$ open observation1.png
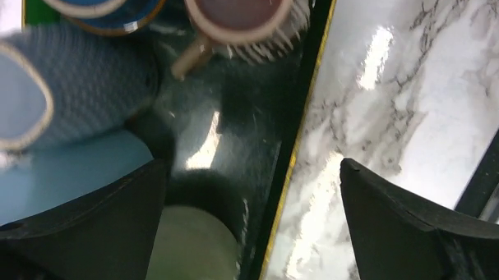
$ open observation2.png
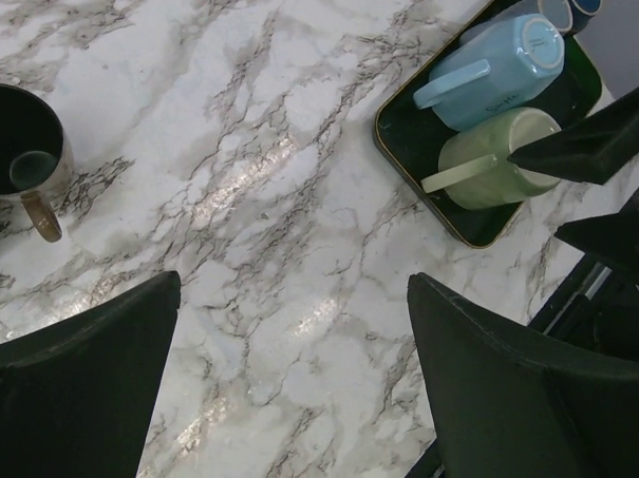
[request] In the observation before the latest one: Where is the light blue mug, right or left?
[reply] Left.
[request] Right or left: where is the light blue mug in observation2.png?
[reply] Right.
